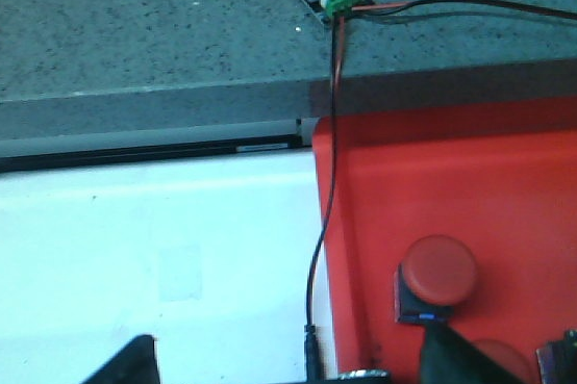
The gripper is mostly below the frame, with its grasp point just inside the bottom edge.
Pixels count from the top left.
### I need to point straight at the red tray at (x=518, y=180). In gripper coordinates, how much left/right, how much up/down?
Right: 15.7 cm, then down: 2.3 cm

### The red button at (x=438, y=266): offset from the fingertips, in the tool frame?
Right: 7.5 cm, then down: 4.0 cm, then forward: 14.2 cm

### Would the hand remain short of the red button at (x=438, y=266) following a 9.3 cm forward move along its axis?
Yes

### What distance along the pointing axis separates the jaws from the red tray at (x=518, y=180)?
25.0 cm

